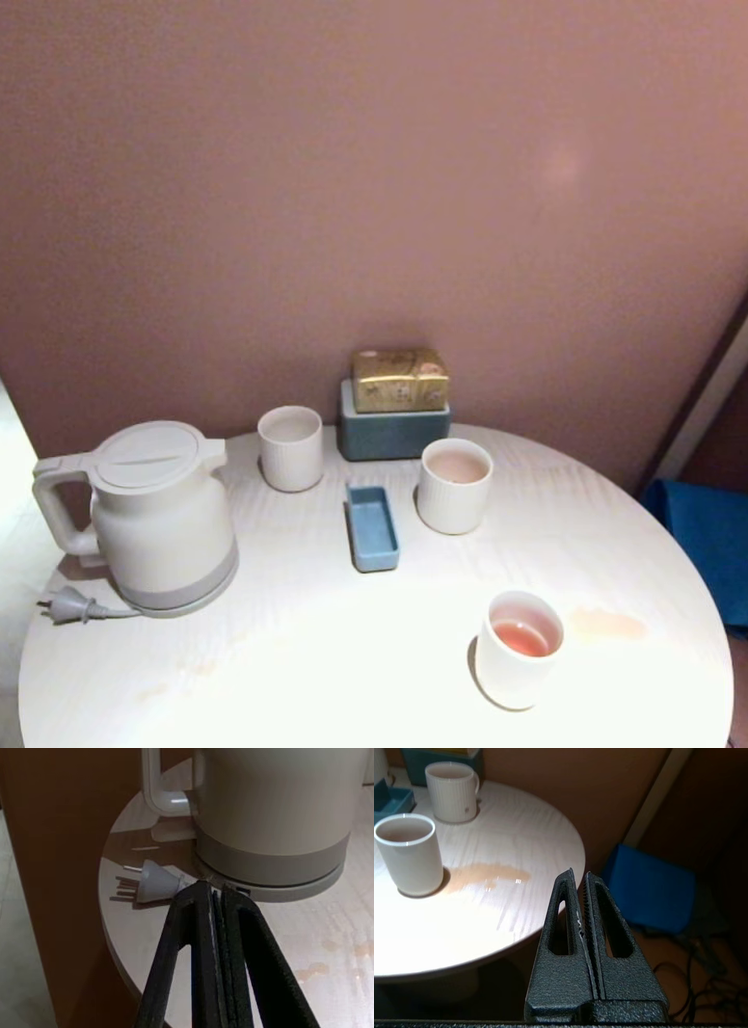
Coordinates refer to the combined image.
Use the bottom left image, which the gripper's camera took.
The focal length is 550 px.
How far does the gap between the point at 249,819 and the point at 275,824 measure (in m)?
0.02

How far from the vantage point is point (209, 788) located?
44.8 centimetres

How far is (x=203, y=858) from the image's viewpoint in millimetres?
497

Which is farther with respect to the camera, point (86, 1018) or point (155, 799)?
point (86, 1018)

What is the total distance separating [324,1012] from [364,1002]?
32 millimetres

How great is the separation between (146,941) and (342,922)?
0.543ft

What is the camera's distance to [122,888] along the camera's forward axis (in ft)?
1.63

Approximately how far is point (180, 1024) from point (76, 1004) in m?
0.74

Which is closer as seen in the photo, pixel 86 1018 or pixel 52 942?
pixel 52 942

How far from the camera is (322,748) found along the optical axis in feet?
1.35

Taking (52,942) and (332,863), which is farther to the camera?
(52,942)

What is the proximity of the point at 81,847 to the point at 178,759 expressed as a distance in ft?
0.67

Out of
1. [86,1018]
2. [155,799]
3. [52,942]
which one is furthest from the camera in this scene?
[86,1018]

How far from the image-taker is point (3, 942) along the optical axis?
147.1 cm

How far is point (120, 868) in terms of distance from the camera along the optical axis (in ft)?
1.71

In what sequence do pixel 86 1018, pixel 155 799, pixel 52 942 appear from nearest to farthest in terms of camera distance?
pixel 155 799 → pixel 52 942 → pixel 86 1018

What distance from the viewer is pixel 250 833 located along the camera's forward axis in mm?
448

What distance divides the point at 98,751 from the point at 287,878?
392mm

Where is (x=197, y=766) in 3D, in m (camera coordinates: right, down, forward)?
(0.009, -0.098, 0.457)

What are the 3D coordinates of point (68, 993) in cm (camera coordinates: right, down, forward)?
(-22.8, 20.3, 104.8)

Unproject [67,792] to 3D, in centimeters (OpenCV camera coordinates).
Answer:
(-17.0, -13.5, 78.8)

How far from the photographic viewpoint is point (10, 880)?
168.0cm

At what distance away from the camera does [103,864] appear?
52.5 cm
